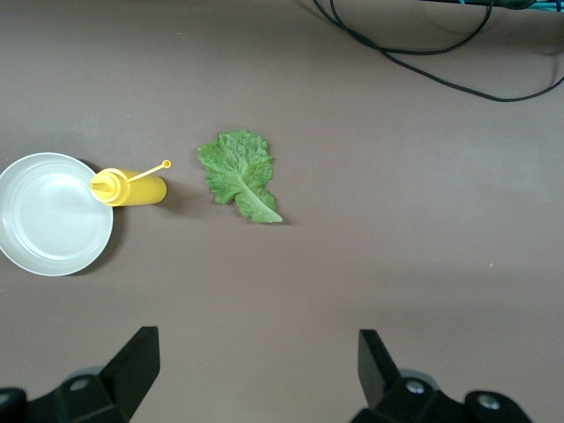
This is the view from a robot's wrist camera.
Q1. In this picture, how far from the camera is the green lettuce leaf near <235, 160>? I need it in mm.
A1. 544 millimetres

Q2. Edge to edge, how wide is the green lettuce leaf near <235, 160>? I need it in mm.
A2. 106 millimetres

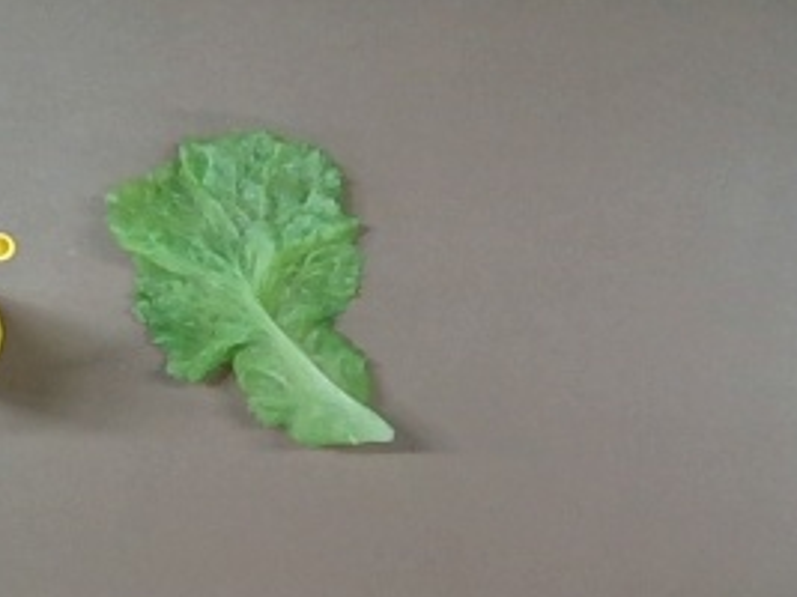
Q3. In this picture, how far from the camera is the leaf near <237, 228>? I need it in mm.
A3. 545 millimetres

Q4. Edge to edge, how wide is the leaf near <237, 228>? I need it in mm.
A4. 107 millimetres

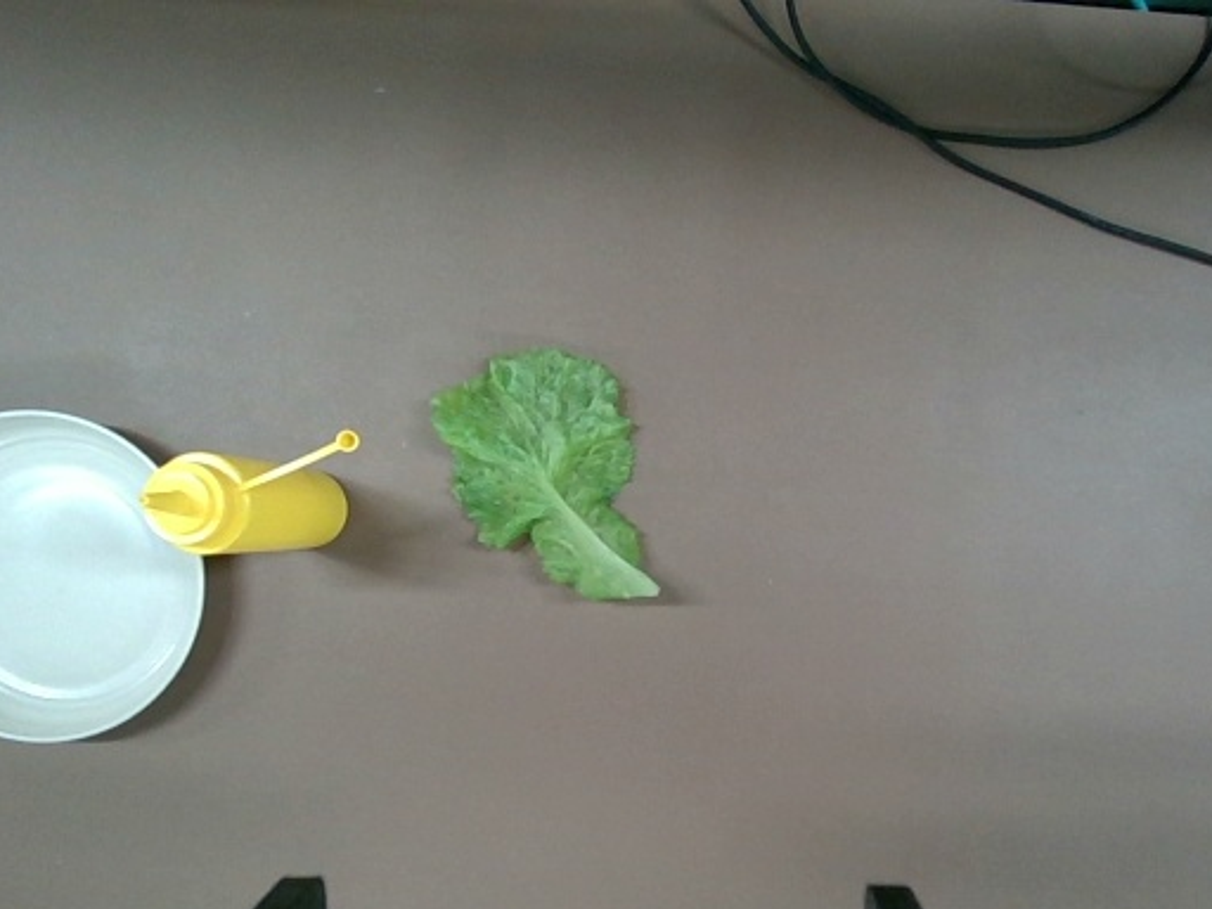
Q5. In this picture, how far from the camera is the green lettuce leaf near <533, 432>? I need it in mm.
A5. 544 millimetres

